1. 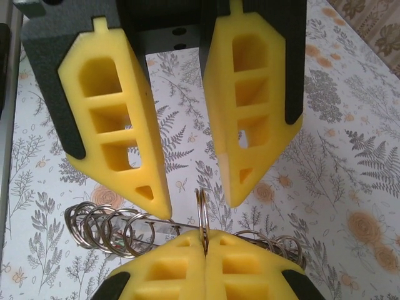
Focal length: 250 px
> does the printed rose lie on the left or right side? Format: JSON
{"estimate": "right"}
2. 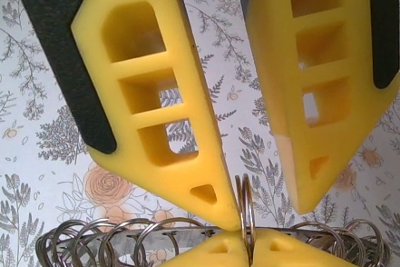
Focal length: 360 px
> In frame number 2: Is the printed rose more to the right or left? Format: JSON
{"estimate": "left"}
